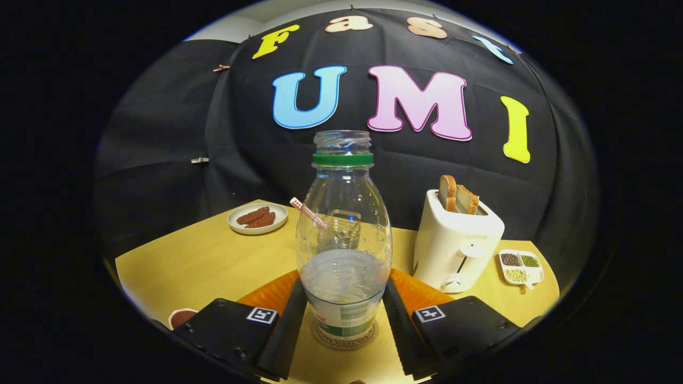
Seen from the camera, the plate at (257, 218) lies at a depth of 49.7 centimetres.
From the lens, the surface at (303, 256) is about 9.4 centimetres away.
The picture puts the white toaster at (453, 242) at a depth of 19.3 centimetres.
The camera is separated from the wooden table at (208, 261) by 28.9 centimetres.
The distance from the camera to the surface at (282, 237) comes out to 42.4 centimetres.
Of the two, the surface at (294, 181) and the surface at (216, 230), the farther is the surface at (294, 181).
